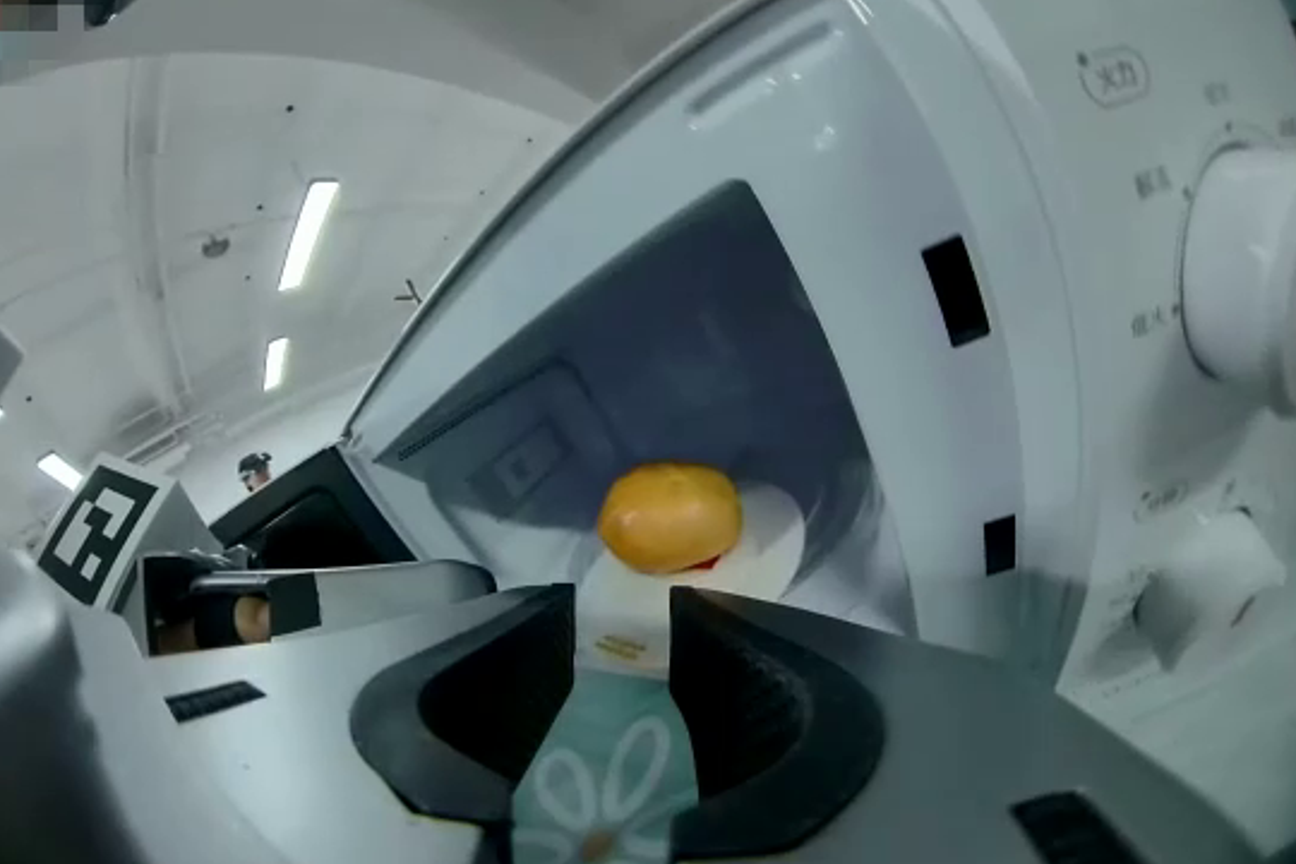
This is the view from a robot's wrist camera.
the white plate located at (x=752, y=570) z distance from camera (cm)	18.1
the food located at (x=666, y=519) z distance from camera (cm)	18.1
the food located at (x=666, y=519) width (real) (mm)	78
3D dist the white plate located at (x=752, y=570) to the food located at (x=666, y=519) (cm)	5.6
